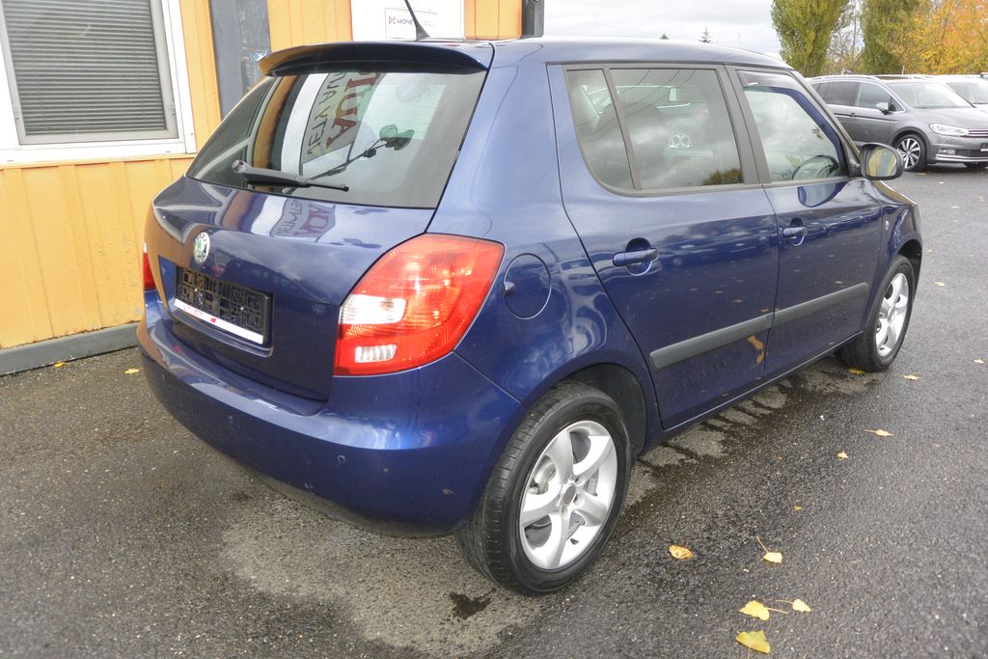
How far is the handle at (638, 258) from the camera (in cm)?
195.4
